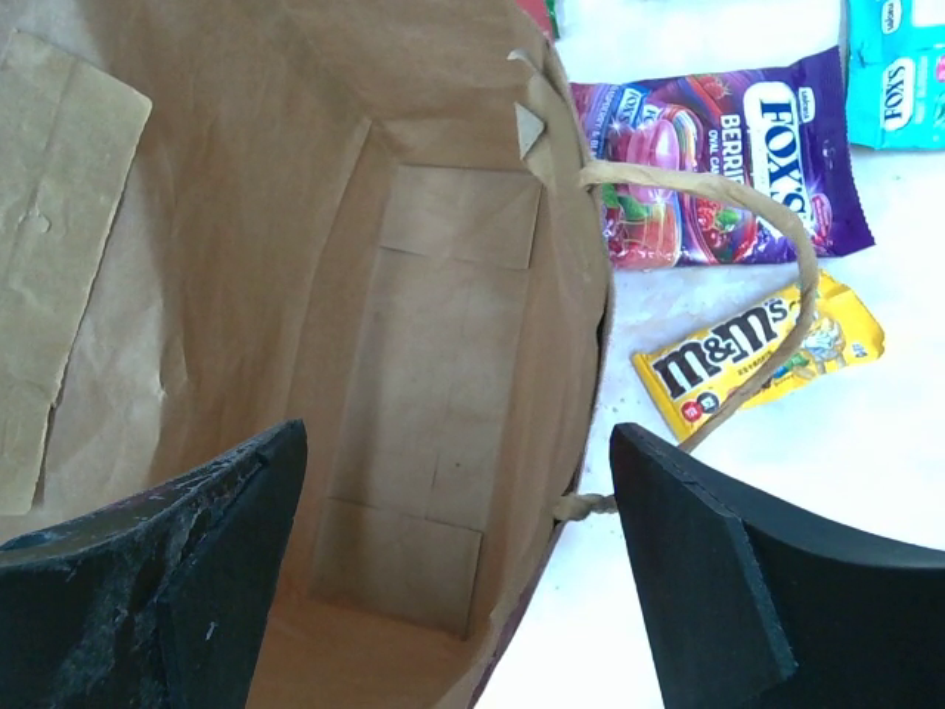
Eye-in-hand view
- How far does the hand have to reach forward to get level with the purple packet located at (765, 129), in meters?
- ~0.247 meters
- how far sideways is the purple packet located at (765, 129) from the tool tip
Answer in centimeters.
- right 18.1 centimeters
